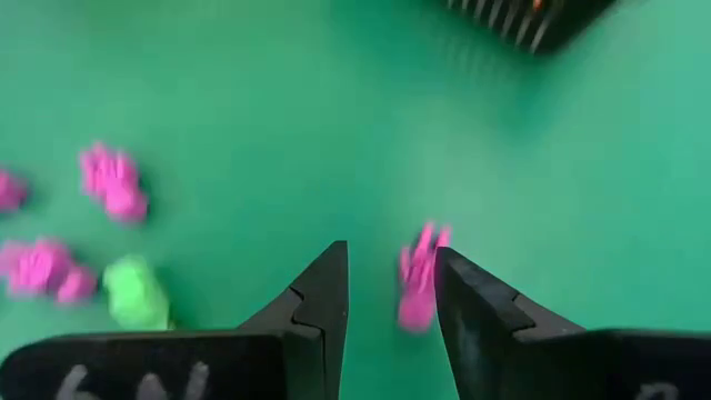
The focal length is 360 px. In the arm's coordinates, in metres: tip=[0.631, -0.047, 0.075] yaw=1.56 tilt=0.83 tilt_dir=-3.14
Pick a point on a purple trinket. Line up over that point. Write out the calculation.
Purple trinket: at (419, 279)
Spot straight below the gripper: (388, 287)
Error right in the image ≈ 0.012 m
Error up in the image ≈ 0.002 m
Image right, in the arm's axes = (cos(yaw), sin(yaw)) = (cos(1.56), sin(1.56)) = (0.011, 1.000)
Image up, in the arm's axes = (-sin(yaw), cos(yaw)) = (-1.000, 0.011)
Move = error right * image right + error up * image up = 0.012 * (0.011, 1.000) + 0.002 * (-1.000, 0.011) = (-0.002, 0.012) m
Target = tip + move = (0.631, -0.047) + (-0.002, 0.012) = (0.629, -0.035) m
Length of the move = sqrt((-0.002)^2 + 0.012^2) = 0.012 m
Lined up to begin with (within 0.02 m)? 0.012 < 0.02, so yes
